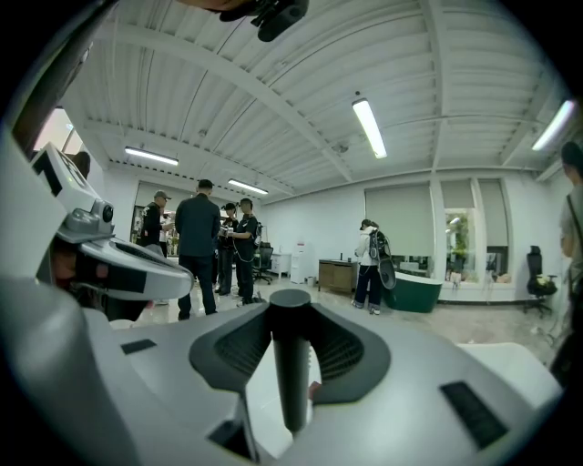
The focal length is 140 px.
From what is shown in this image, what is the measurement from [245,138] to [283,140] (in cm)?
69.7

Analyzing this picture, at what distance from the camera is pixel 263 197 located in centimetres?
521.0

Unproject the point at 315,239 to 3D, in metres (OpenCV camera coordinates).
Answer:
(0.681, 0.166, 3.902)

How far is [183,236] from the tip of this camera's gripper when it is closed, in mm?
1594

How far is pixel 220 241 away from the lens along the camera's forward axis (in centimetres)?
237.8

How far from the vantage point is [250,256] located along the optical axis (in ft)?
6.87

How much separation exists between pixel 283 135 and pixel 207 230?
1.96 metres

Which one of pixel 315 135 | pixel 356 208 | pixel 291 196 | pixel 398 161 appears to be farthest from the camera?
pixel 291 196

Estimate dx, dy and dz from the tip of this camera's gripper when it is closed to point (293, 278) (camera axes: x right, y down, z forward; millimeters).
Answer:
(61, 1190, 3671)

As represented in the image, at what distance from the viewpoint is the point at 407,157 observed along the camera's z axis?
2.08 metres

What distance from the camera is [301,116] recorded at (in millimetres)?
1617

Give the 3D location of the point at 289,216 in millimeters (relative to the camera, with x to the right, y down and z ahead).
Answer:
(-90, -610, 4638)

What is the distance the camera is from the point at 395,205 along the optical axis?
2672 millimetres

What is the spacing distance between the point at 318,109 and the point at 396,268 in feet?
10.99

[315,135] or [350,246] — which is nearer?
[315,135]

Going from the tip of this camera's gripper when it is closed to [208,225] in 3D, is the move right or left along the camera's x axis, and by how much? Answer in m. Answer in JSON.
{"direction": "left", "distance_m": 0.904}

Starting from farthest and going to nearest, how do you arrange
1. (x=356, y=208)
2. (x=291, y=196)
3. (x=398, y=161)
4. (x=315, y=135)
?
(x=291, y=196)
(x=356, y=208)
(x=398, y=161)
(x=315, y=135)

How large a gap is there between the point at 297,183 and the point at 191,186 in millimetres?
3337

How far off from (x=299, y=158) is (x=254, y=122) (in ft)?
4.01

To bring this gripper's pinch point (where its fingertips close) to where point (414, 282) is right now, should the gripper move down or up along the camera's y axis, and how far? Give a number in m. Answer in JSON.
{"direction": "down", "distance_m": 0.743}

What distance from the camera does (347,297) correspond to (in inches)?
104.79

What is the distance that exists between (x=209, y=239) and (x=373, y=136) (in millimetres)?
2455

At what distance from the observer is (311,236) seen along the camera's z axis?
4000mm

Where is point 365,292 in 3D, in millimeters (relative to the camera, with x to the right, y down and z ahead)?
(1250, 993, 2067)

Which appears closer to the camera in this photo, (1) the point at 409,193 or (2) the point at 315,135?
(2) the point at 315,135

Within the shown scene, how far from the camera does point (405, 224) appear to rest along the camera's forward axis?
99.01 inches

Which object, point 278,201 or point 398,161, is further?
point 278,201
